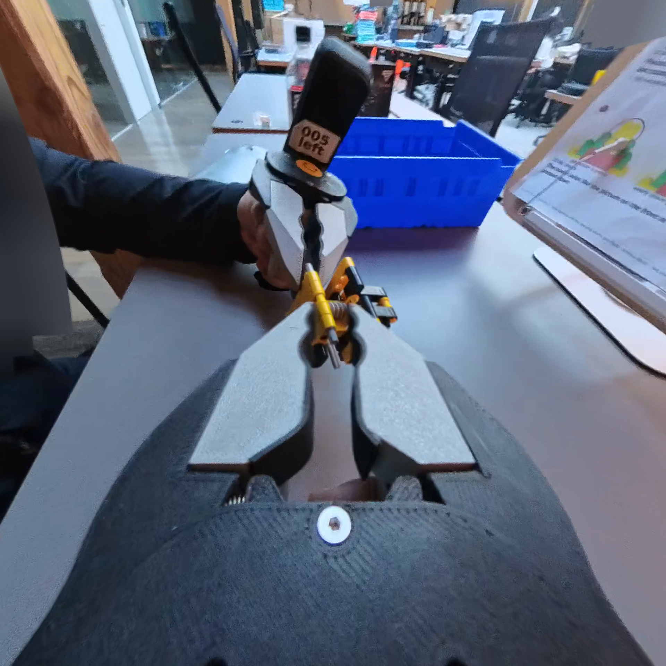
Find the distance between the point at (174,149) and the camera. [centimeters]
From the lens, the point at (174,149) is about 301.5 centimeters away.
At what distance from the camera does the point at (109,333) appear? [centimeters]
Looking through the camera, the point at (109,333) is about 27.6 centimeters away.
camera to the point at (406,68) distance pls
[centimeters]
Along the camera's viewing axis, the point at (406,68) is 434.2 centimeters out.
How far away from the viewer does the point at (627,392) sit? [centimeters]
The z-distance from the camera to the point at (627,392) is 25.5 centimeters.
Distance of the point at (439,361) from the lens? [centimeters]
The photo places the point at (439,361) at a depth of 27.1 centimeters.
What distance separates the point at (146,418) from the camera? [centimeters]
The distance between the lens and the point at (146,418) is 22.1 centimeters.
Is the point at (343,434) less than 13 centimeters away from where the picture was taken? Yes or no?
No
